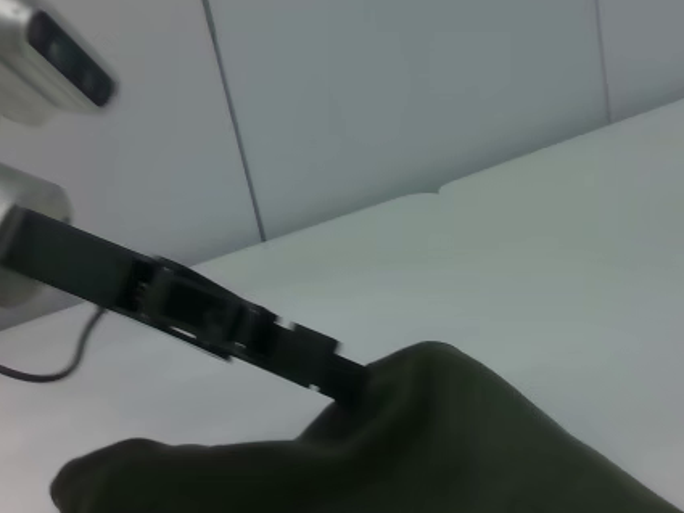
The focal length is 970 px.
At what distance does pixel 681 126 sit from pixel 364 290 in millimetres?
387

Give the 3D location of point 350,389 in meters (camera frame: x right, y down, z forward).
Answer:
(0.004, 0.065, 0.479)

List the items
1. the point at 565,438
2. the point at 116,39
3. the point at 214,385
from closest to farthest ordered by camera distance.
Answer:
the point at 565,438 → the point at 214,385 → the point at 116,39

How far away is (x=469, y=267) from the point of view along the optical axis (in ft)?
2.255

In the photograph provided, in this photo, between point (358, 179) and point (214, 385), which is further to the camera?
point (358, 179)

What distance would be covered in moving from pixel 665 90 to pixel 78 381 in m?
0.645

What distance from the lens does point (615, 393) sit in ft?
1.616

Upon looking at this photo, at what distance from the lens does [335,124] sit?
831 millimetres

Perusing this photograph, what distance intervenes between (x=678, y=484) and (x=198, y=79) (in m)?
0.499

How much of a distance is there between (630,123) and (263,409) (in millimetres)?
540

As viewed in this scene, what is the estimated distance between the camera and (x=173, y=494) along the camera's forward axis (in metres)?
0.450

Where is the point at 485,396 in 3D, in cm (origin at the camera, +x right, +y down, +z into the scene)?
(7.0, 6.8, 47.5)

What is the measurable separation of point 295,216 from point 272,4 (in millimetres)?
181

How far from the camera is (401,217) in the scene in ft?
2.686

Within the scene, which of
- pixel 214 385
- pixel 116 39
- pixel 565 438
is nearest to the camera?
pixel 565 438

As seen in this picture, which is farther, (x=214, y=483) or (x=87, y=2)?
(x=87, y=2)

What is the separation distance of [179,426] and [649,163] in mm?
469

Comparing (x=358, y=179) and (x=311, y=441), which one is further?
(x=358, y=179)

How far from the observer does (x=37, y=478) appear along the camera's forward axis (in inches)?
21.42

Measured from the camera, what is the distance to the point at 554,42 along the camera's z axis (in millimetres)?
899

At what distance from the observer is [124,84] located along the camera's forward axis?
0.749 m

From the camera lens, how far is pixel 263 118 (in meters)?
0.803

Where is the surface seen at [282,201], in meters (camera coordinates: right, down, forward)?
(-0.051, -0.047, 0.834)
